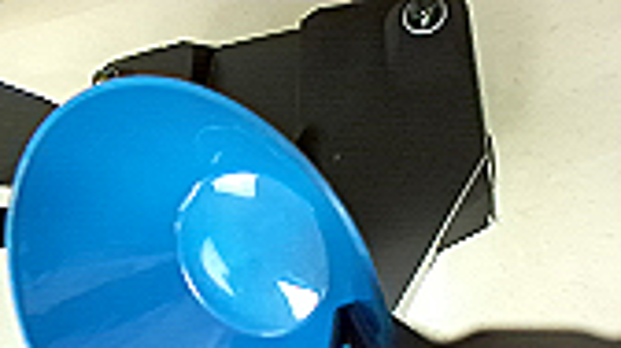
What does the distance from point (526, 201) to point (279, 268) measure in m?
0.603

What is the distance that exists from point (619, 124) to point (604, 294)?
296 millimetres

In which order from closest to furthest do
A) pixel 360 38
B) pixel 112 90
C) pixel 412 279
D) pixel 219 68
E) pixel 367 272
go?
1. pixel 367 272
2. pixel 112 90
3. pixel 412 279
4. pixel 360 38
5. pixel 219 68

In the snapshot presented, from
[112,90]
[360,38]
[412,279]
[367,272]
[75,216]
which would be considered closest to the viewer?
[367,272]

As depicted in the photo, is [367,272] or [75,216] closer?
[367,272]

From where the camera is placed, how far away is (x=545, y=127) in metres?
0.617

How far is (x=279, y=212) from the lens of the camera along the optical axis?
0.573ft

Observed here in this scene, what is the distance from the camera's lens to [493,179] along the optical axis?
38.3cm

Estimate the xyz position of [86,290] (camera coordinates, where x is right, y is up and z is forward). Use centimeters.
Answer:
(-11.6, -6.1, 17.3)

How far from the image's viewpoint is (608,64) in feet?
1.968

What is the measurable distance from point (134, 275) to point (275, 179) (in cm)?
9.6

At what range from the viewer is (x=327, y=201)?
13.2 centimetres

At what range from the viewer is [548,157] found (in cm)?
61.0

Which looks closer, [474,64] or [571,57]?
[474,64]

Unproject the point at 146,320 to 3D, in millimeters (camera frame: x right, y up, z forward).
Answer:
(-89, -79, 181)

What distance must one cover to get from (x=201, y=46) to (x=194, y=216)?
475 mm

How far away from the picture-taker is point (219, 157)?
0.568 feet

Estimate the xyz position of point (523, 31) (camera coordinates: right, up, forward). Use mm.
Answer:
(415, 278, 649)

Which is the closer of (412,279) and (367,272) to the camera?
(367,272)

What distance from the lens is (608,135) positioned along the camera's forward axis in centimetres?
58.8

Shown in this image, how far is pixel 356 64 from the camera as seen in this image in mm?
450

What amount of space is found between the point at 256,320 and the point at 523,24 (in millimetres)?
745

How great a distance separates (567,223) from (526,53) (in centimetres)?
32.6
